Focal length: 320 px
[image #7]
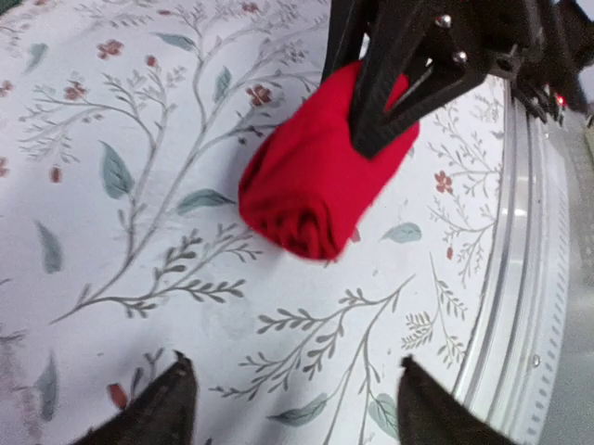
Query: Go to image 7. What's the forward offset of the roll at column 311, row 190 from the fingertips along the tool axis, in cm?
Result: Around 3.3 cm
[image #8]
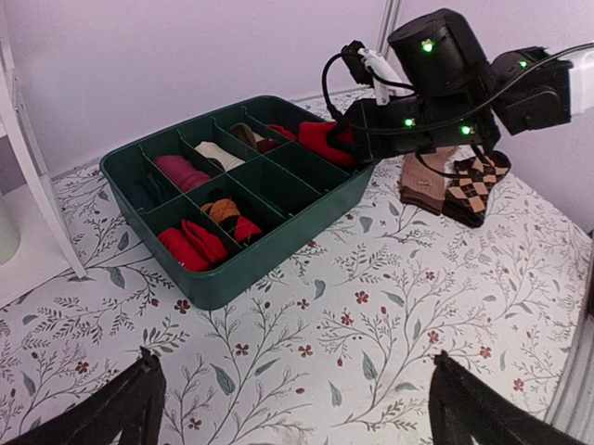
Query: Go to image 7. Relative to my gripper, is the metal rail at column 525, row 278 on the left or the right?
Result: Right
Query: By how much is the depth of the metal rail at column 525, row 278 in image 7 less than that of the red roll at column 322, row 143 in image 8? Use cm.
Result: 19.8 cm
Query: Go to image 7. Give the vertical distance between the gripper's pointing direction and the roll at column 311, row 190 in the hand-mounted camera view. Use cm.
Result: Up by 5.2 cm
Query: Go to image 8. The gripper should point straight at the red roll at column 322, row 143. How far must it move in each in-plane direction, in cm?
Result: Right by 3.5 cm / up by 0.3 cm
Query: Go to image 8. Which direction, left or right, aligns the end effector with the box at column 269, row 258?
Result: Left
